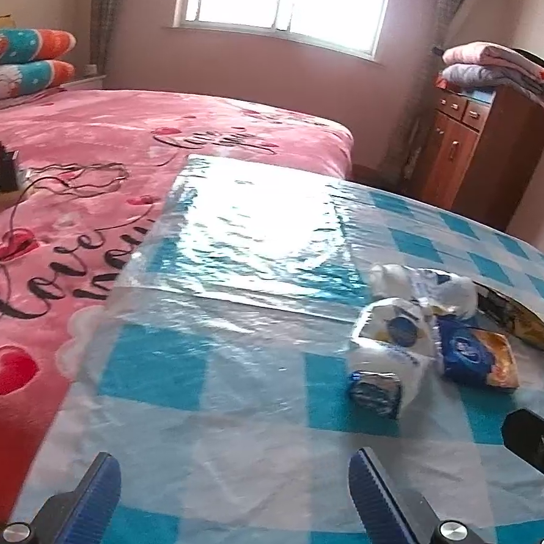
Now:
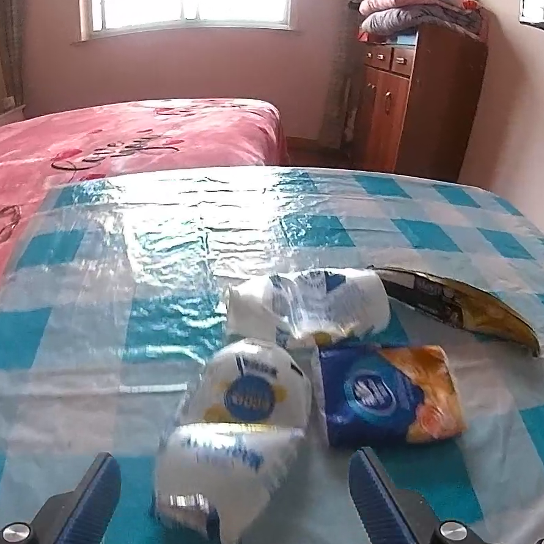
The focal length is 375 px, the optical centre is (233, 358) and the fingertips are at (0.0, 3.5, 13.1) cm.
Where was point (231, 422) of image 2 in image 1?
[390, 343]
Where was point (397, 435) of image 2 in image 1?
[480, 377]
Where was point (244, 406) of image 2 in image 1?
[397, 335]
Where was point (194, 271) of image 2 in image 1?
[338, 250]
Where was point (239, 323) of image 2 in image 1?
[388, 287]
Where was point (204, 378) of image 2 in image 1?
[372, 313]
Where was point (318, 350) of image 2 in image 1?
[435, 317]
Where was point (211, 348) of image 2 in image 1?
[361, 301]
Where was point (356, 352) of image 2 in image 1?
[455, 325]
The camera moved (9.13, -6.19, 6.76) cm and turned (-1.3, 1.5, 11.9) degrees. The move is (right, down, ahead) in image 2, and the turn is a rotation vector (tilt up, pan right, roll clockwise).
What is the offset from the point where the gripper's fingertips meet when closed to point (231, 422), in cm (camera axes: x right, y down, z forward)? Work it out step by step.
In image 1: (390, 343)
Lens distortion: too large to triangulate
Depth by eye ≈ 15.9 cm
Right of the camera = (x - centre x) * depth / focal length = (231 - 233) * 15.9 / 375 = -0.1 cm
Down from the camera = (y - centre y) * depth / focal length = (422 - 358) * 15.9 / 375 = 2.7 cm
Offset = (right, down, depth) - fingertips = (-0.1, 2.7, 15.9) - (0.0, 3.5, 13.1) = (-0.1, -0.8, 2.8) cm
Would closing now pinch that exact spot? no
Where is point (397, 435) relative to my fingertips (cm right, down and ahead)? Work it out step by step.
In image 1: (480, 377)
Lens distortion: too large to triangulate
Depth by eye ≈ 15.7 cm
Right of the camera ≈ 7.5 cm
Down from the camera ≈ 3.5 cm
Offset = (right, down, depth) - fingertips = (7.5, 3.5, 15.7) - (0.0, 3.5, 13.1) = (7.5, 0.0, 2.6) cm
Would closing now pinch that exact spot? no
